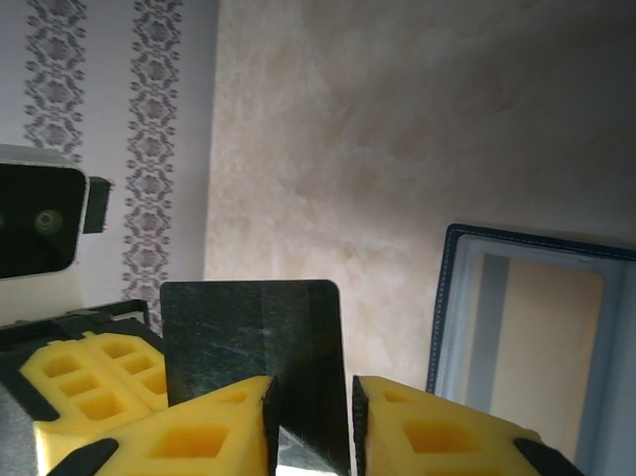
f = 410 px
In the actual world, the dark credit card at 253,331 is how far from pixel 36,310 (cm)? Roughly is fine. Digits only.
11
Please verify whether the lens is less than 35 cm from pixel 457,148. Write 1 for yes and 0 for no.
1
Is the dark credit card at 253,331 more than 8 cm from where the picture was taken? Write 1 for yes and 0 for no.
1
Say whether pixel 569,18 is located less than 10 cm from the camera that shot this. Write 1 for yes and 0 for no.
0
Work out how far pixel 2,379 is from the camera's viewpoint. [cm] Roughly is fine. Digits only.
11
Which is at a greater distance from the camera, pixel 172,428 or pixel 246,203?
pixel 246,203
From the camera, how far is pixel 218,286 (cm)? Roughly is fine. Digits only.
10
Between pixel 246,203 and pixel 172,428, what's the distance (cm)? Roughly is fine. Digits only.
41
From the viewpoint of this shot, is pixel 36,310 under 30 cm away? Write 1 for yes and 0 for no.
1
